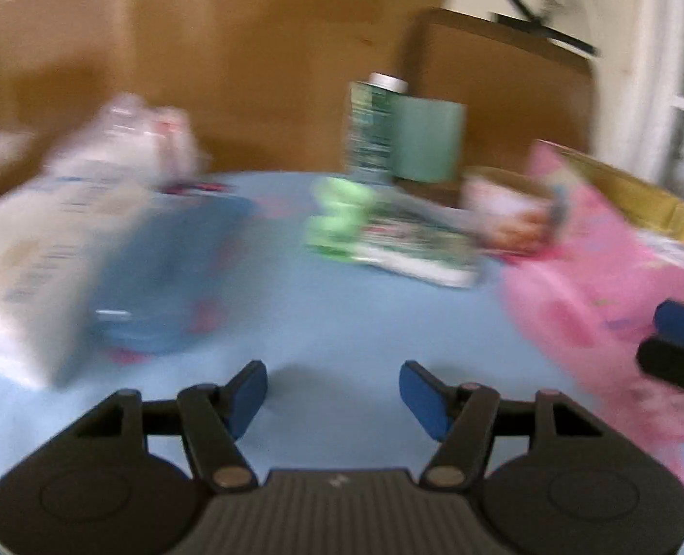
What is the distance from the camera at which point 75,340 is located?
138 mm

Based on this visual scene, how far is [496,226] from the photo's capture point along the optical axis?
277 millimetres

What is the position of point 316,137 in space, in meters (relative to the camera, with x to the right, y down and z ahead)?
(-0.034, -0.186, 0.454)

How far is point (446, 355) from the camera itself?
185 millimetres

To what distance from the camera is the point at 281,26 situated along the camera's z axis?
0.36 m

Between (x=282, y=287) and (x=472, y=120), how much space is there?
0.38m

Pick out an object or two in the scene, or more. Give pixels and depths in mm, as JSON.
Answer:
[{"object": "table", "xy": [330, 330], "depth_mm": 195}]

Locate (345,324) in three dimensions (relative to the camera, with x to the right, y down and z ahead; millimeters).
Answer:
(2, 26, 199)

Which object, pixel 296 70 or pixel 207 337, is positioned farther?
pixel 296 70

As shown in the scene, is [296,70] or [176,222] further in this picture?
[296,70]

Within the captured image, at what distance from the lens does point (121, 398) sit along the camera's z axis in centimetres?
8.3

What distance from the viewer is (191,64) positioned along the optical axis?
36.8cm

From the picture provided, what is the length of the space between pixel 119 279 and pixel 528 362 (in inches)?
9.12

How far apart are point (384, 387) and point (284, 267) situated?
0.366ft

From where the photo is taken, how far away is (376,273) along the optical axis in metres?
0.24

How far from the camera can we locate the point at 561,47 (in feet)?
1.29

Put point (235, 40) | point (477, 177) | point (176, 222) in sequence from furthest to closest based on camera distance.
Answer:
1. point (235, 40)
2. point (477, 177)
3. point (176, 222)

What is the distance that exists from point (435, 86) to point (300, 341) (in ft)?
1.30
